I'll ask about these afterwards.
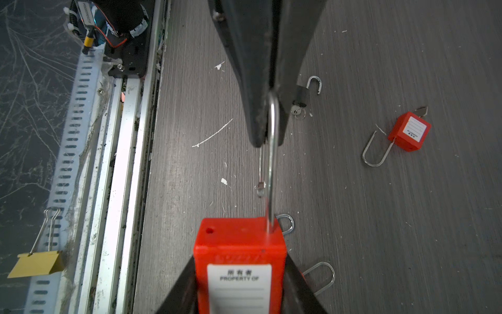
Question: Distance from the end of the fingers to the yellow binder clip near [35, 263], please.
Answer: 303 mm.

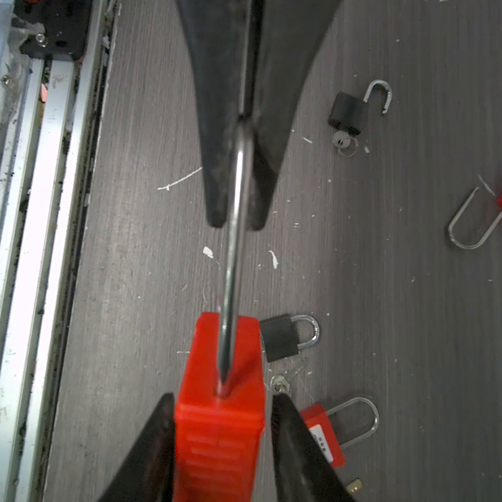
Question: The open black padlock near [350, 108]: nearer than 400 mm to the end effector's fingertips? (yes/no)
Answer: Yes.

